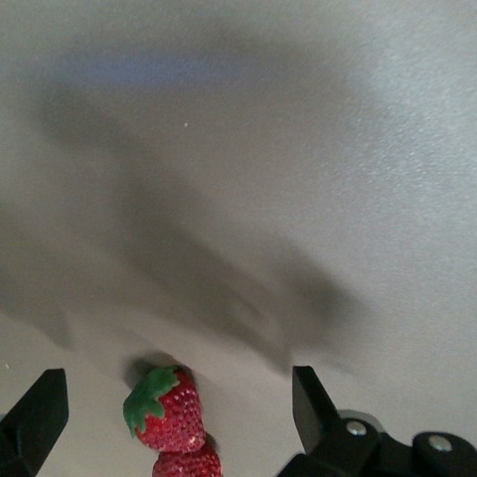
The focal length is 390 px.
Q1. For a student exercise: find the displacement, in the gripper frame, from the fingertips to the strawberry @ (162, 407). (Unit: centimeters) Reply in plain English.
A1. The strawberry @ (162, 407) is 0.7 cm left, 0.9 cm down and 0.6 cm back.

